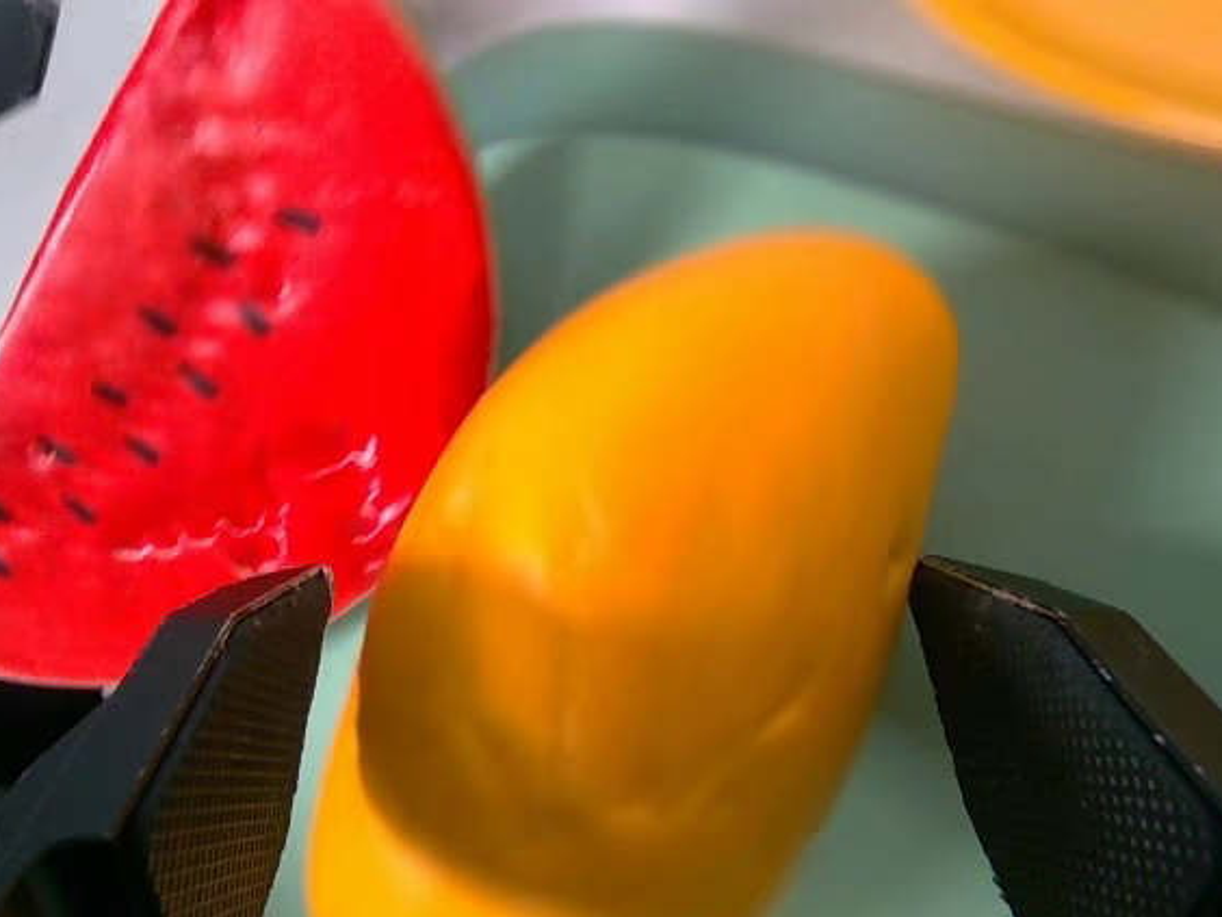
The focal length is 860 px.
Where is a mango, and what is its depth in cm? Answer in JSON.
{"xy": [635, 616], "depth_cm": 7.5}
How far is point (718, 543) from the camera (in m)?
0.07
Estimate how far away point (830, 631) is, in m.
0.08
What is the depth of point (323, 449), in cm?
13.6
